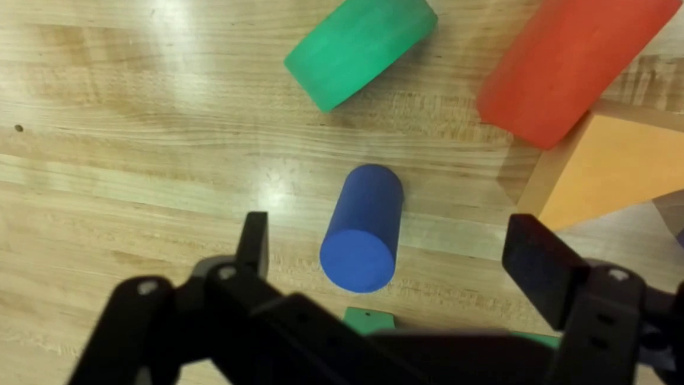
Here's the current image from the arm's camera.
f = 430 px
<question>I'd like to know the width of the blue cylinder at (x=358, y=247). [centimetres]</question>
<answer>approximately 3.6 centimetres</answer>
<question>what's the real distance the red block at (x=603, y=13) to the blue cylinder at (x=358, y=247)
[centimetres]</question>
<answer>approximately 14.4 centimetres</answer>
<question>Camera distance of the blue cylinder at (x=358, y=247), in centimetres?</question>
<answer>approximately 21.5 centimetres</answer>
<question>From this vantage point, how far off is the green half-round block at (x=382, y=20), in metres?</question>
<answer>approximately 0.203 metres</answer>
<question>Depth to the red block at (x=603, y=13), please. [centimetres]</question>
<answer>approximately 17.6 centimetres</answer>
